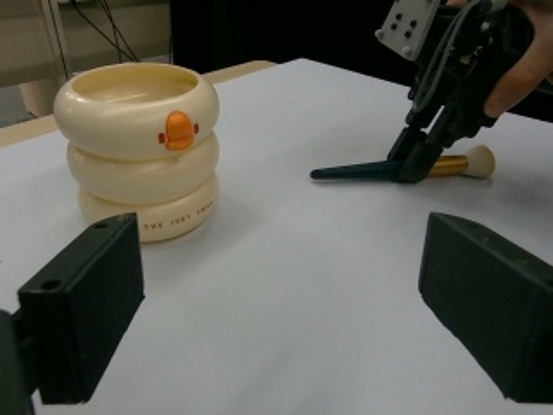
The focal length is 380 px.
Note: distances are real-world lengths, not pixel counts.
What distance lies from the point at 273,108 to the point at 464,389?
1.211 feet

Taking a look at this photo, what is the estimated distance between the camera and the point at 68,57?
1407 mm

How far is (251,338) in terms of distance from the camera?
0.206 meters

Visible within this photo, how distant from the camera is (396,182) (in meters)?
0.356

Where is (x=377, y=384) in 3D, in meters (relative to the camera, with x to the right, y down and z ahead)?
(0.051, 0.090, 0.193)

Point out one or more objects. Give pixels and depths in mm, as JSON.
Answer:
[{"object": "cup", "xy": [137, 147], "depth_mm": 209}, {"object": "brush", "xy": [372, 172], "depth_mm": 347}]

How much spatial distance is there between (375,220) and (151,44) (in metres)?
1.524

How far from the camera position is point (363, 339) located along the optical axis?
0.214 meters

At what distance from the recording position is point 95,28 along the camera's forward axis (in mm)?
1400

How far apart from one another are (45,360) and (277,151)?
33.3 cm

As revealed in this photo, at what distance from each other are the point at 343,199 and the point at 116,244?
0.261 meters

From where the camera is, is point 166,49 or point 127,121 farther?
point 166,49

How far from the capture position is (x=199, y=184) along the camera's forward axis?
0.822 ft

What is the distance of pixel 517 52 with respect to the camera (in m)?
0.262

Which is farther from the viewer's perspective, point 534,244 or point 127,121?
point 534,244

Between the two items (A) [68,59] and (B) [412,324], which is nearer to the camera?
(B) [412,324]

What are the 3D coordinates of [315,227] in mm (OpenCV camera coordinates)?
(29, 15, 291)

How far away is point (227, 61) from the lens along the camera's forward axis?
1329mm
